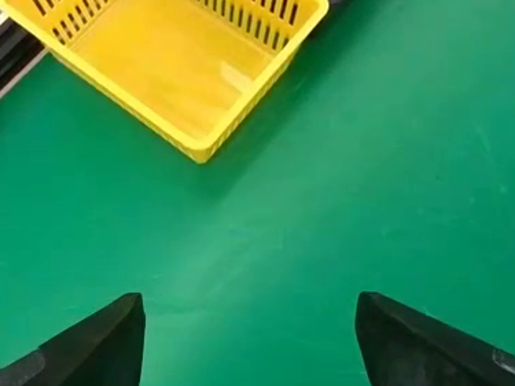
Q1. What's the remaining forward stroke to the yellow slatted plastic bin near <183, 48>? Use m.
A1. 0.217m

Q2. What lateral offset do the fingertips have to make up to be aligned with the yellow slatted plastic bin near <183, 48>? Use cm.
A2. Left: 2.8cm

